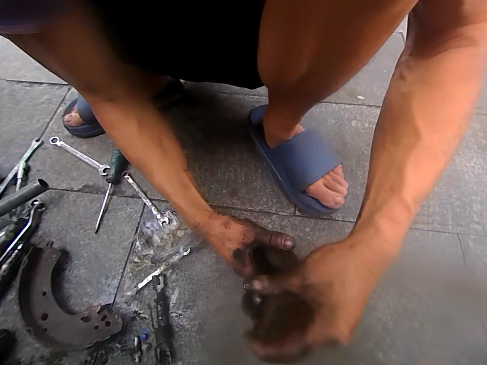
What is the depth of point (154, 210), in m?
0.45
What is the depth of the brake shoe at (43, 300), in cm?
35.9
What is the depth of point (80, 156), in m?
0.50
